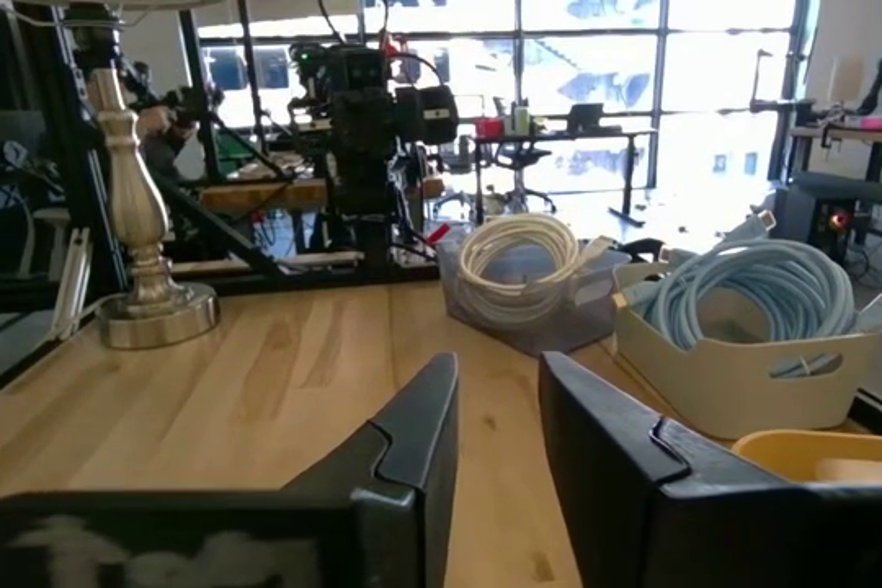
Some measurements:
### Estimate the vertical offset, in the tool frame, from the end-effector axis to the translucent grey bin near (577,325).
down 16.7 cm

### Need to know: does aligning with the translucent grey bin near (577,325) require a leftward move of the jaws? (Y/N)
N

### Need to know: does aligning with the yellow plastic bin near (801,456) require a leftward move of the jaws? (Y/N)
N

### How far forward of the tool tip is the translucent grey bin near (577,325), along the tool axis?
39.8 cm

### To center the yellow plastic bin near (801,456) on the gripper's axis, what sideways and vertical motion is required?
right 16.0 cm and down 11.4 cm

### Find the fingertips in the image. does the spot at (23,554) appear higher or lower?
lower

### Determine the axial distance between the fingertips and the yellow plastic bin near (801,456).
12.2 cm

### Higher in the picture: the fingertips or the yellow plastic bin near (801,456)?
the fingertips

